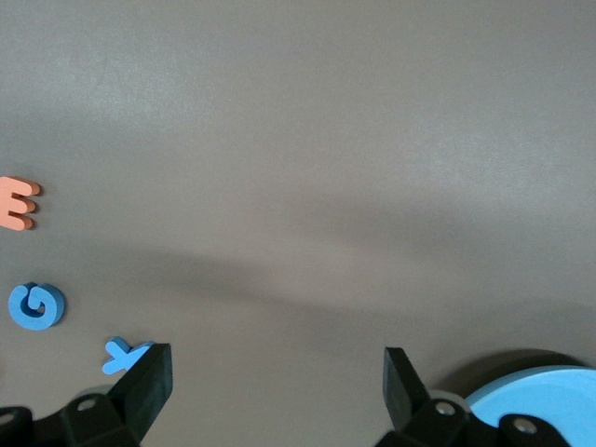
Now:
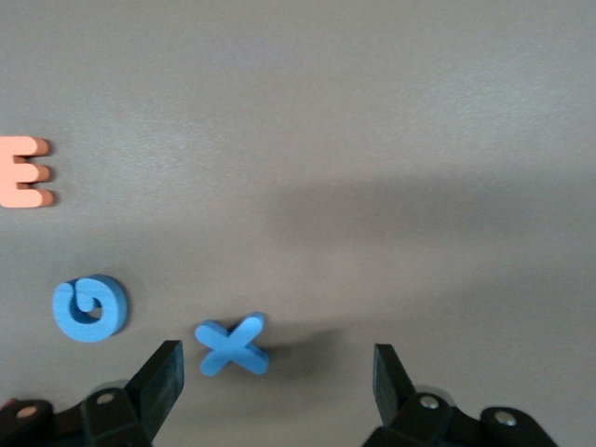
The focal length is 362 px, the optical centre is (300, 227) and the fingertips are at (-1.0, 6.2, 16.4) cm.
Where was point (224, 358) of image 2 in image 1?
[120, 366]
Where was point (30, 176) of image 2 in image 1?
[19, 209]
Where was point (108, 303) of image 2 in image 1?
[50, 307]
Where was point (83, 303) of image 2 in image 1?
[32, 303]
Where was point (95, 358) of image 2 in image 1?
[32, 342]
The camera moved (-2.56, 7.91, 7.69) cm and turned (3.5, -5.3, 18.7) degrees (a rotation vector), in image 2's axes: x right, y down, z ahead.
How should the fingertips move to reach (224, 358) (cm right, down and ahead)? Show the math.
Match in image 1: (120, 366)
Lens distortion: small
Without the rotation = (120, 366) rotated by (-3.5, 5.3, -18.7) degrees = (211, 432)
Parallax in y = 432 - 358 = 74 px
Pixels from centre = 432 - 227 = 205 px
Depth = (focal length × move down - pixels from centre × move ahead) / parallax = (362 × 7.91 - 205 × 7.69) / 74 = (2863.42 - 1576.45) / 74 = 1286.97 / 74 = 17.4 cm
Right of the camera = (x - centre x) × depth / focal length = (224 - 300) × 17.4 / 362 = -3.7 cm
Down from the camera = (y - centre y) × depth / focal length = (358 - 227) × 17.4 / 362 = 6.3 cm
From the fingertips = (right, down, depth) - fingertips = (-3.7, 6.3, 17.4) - (-1.0, 6.2, 16.4) = (-2.7, 0.1, 1.0) cm
Would the fingertips close on that exact spot? maybe
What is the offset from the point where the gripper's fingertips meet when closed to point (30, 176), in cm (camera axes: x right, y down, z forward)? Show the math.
Match in image 1: (19, 209)
Lens distortion: small
Without the rotation = (19, 209) rotated by (-3.5, 5.3, -18.7) degrees = (79, 312)
Parallax in y = 312 - 176 = 136 px
Pixels from centre = 312 - 227 = 85 px
Depth = (focal length × move down - pixels from centre × move ahead) / parallax = (362 × 7.91 - 85 × 7.69) / 136 = (2863.42 - 653.65) / 136 = 2209.77 / 136 = 16.2 cm
Right of the camera ≈ -12.3 cm
Down from the camera ≈ -2.3 cm
From the fingertips = (right, down, depth) - fingertips = (-12.3, -2.3, 16.2) - (-1.0, 6.2, 16.4) = (-11.3, -8.5, -0.2) cm
Would the fingertips close on that exact spot? no
